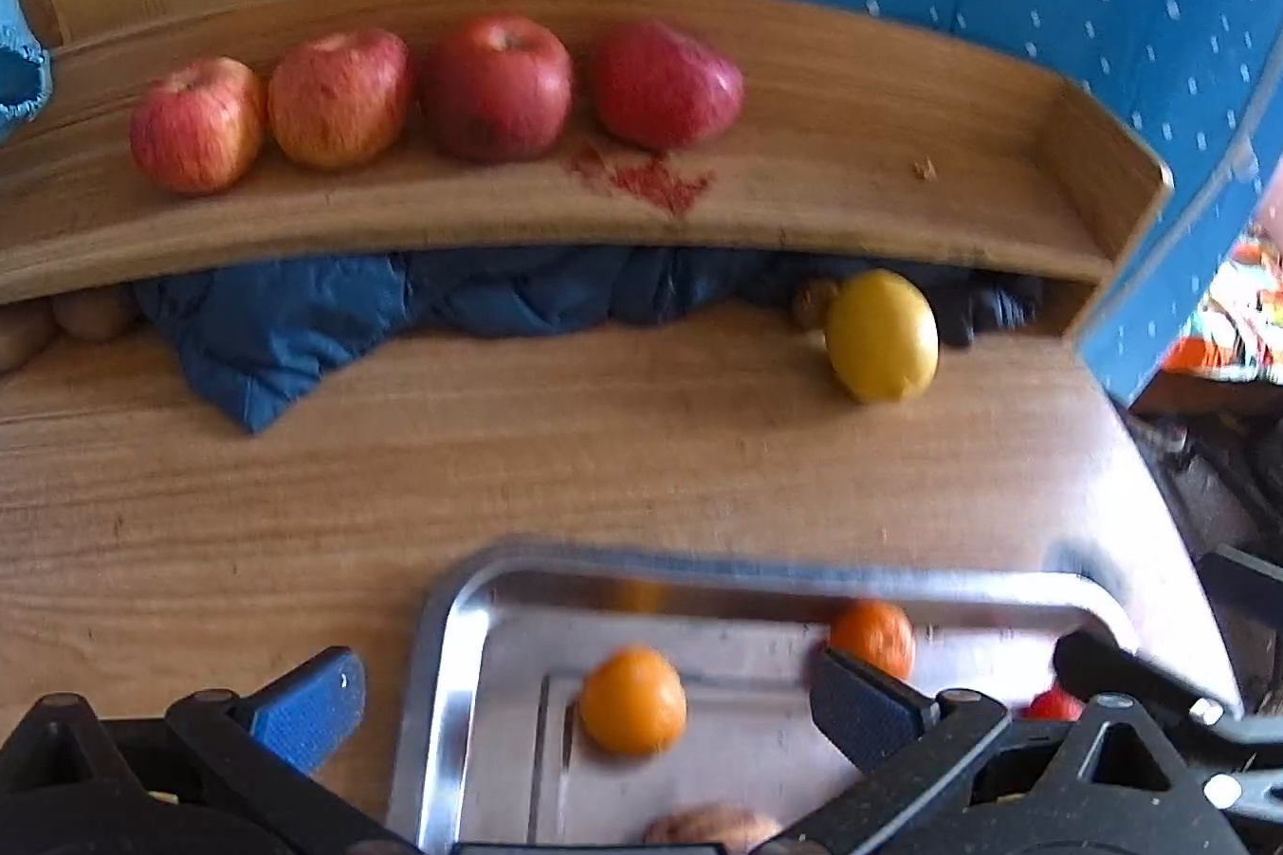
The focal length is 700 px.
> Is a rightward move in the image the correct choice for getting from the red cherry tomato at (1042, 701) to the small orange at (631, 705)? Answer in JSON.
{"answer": "no"}
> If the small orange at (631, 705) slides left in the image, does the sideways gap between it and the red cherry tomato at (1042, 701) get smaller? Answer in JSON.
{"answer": "no"}
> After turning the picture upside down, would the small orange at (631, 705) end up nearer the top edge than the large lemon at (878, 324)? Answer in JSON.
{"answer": "yes"}
